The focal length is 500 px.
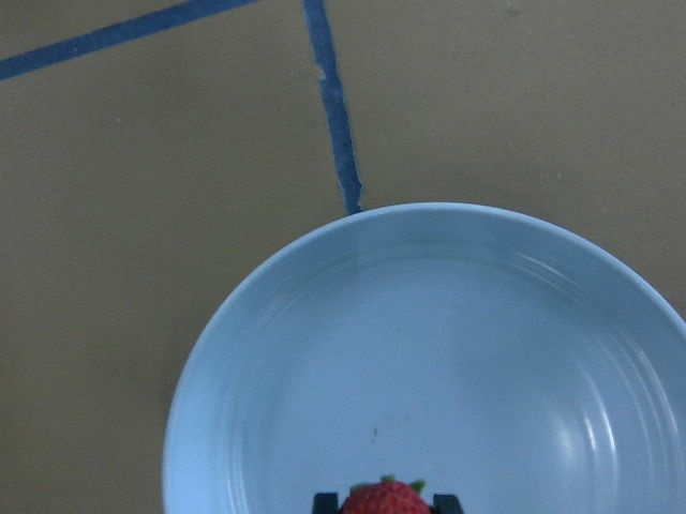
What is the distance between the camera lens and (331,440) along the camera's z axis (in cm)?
19.7

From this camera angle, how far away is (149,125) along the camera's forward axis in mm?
223

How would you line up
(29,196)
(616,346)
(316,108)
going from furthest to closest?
(29,196), (316,108), (616,346)

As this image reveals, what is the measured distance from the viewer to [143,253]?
22.1cm

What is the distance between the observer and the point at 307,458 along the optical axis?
0.650 ft

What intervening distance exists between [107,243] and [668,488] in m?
0.245

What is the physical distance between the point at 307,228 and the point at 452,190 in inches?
2.44

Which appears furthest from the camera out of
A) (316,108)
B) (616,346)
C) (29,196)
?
(29,196)

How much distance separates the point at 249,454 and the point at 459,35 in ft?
0.623

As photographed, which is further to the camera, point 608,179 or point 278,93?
point 278,93

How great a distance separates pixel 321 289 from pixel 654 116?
0.145m

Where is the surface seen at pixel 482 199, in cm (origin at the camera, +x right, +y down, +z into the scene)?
(5.5, -2.2, 19.8)

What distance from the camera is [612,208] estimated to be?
7.50 inches

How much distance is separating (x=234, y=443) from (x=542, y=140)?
0.172m

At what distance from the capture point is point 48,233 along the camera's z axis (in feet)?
0.750

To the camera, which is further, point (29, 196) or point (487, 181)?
point (29, 196)

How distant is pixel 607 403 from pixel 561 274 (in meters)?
0.051

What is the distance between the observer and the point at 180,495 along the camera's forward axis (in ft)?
0.610

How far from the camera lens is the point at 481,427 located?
190mm

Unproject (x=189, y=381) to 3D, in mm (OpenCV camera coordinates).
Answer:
(-58, 48, 186)

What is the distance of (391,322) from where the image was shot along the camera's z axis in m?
0.196

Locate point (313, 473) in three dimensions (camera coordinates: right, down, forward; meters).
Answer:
(-0.012, 0.087, 0.197)

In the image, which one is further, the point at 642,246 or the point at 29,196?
the point at 29,196
